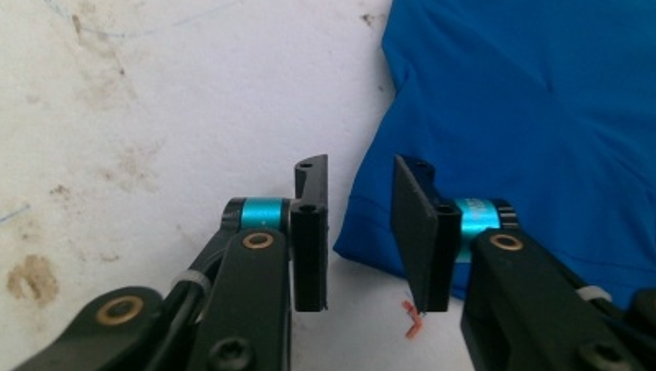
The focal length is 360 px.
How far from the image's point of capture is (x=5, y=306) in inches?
4.04

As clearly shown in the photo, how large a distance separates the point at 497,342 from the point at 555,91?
147mm

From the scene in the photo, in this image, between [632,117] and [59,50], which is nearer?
[59,50]

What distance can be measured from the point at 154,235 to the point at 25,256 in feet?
0.122

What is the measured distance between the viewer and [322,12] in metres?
0.173

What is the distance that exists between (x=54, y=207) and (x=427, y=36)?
0.544 feet

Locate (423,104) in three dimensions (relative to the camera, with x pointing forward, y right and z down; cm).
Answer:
(15.3, 4.1, -3.5)

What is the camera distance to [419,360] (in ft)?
0.364

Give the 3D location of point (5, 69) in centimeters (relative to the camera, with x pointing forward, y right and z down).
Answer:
(13.6, -12.4, -4.4)

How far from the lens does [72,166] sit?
123 mm

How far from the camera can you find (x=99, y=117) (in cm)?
13.2

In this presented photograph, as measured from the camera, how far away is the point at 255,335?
1.96 inches

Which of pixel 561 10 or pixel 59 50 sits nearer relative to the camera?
pixel 59 50

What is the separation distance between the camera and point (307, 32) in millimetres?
166

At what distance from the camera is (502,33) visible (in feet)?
0.586

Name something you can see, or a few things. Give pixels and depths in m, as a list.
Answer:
- small orange scrap (415,322): 0.116 m

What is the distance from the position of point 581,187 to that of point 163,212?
16.3 cm
